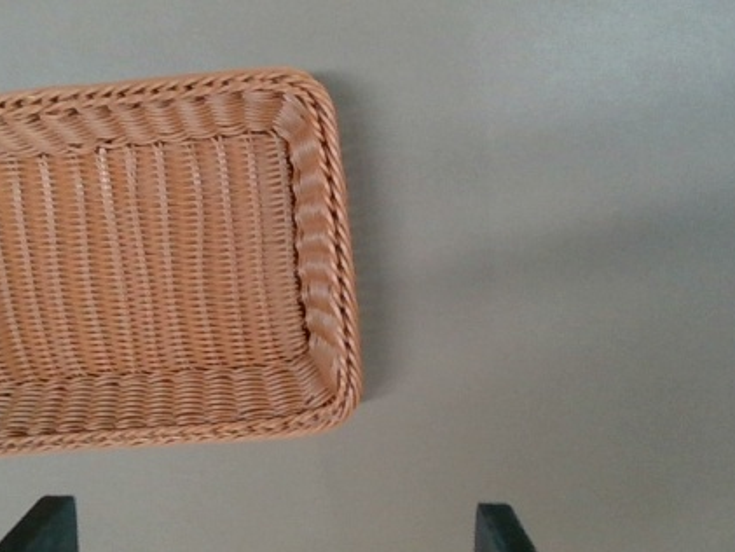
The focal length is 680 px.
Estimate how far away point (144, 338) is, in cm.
51.8
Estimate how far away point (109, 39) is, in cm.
48.3
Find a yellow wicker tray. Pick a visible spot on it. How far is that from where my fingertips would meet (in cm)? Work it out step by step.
Where the fingertips would meet: at (277, 539), depth ~ 16.4 cm
Yellow wicker tray: at (102, 266), depth ~ 50.8 cm
Forward = object depth - fingertip depth = 50.8 - 16.4 = 34.4 cm
Right of the fingertips ~ -15.3 cm
Down from the fingertips ~ -7.5 cm
Distance = sqrt(forward**2 + right**2 + down**2) = sqrt(34.4**2 + (-15.3)**2 + (-7.5)**2) = 38.4 cm
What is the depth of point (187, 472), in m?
0.545
